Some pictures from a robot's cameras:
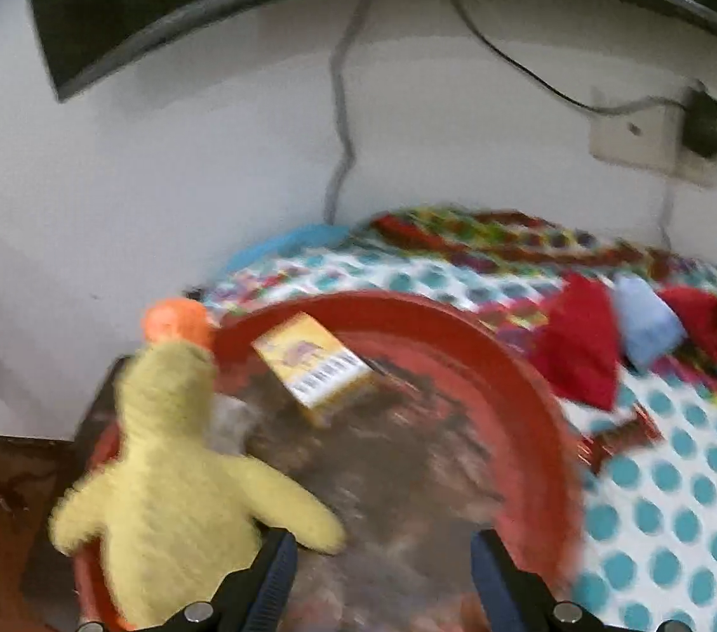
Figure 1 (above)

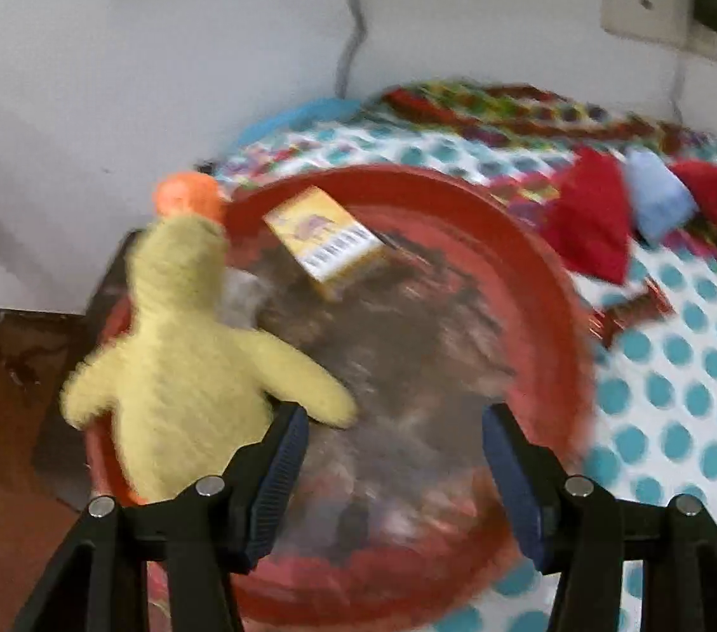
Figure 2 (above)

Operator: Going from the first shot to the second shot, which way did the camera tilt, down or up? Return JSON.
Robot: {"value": "down"}
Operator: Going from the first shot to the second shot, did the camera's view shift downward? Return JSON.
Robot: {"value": "yes"}
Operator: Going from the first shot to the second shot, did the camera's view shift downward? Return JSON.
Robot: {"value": "yes"}
